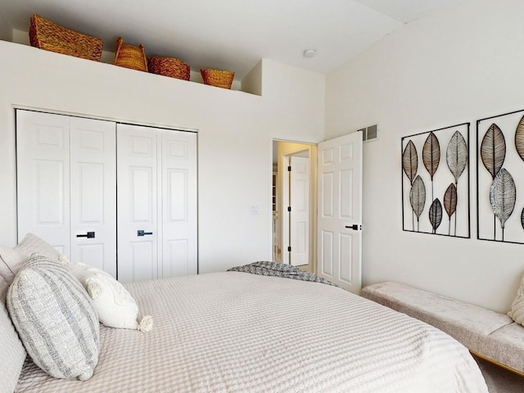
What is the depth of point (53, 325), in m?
0.813
